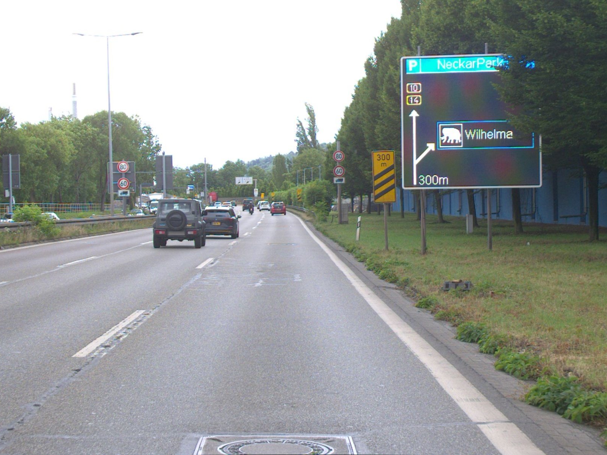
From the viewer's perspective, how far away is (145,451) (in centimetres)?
809

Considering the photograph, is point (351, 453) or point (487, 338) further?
point (487, 338)

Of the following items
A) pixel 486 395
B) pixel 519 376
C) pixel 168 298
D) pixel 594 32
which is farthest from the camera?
pixel 594 32

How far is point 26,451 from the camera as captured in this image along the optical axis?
314 inches

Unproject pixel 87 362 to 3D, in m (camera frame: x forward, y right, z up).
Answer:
(12.33, -2.05, -1.27)

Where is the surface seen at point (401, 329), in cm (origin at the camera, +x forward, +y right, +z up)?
(1585, 120, -123)

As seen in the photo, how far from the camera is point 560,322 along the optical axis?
14.8 m

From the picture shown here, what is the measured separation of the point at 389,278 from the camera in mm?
26920

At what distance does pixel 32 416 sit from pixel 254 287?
47.4ft

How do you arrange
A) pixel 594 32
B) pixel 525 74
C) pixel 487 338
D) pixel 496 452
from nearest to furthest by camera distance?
1. pixel 496 452
2. pixel 487 338
3. pixel 594 32
4. pixel 525 74

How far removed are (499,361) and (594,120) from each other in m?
15.8

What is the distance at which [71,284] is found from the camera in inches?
936

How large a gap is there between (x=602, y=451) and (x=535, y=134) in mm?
23305

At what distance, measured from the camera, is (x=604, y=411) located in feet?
29.9

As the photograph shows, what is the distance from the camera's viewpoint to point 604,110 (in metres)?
27.1

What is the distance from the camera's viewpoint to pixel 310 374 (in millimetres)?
11586

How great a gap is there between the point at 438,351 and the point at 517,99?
16.7 metres

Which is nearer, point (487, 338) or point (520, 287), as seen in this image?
point (487, 338)

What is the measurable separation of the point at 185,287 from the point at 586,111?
10342mm

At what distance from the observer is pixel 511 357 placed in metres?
12.7

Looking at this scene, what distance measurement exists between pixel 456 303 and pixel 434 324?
2.10 metres

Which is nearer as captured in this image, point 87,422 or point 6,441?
point 6,441

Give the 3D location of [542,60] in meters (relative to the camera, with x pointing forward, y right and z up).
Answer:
(28.10, 5.17, 3.59)
